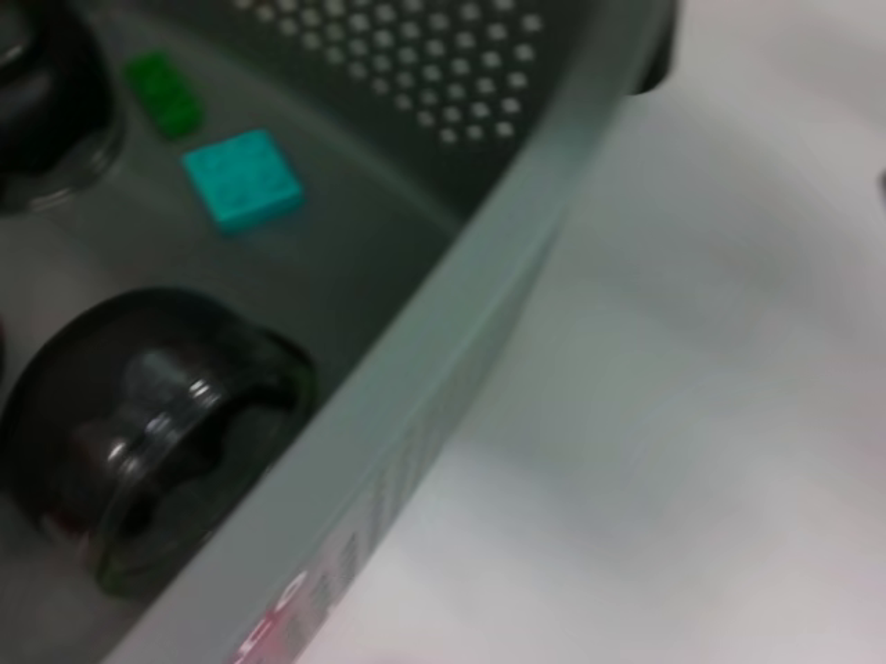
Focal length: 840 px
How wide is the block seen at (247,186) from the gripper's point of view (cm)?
That'd be about 3.2 cm.
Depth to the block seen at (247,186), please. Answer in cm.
Somewhere near 29.3 cm.
